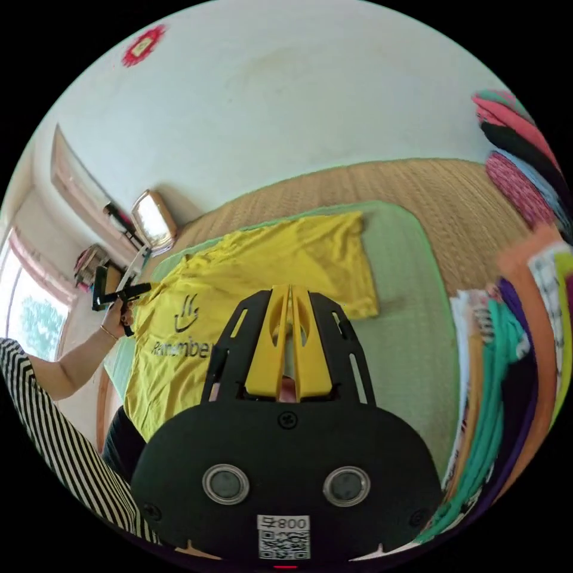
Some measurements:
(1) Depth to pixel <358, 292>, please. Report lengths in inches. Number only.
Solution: 9.3
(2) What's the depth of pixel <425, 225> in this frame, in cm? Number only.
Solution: 24.3
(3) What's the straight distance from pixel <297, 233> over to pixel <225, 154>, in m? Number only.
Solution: 0.467
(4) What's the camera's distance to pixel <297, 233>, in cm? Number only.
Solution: 35.0
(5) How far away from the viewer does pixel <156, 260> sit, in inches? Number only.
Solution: 30.0
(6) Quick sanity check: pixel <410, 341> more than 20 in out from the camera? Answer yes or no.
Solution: no
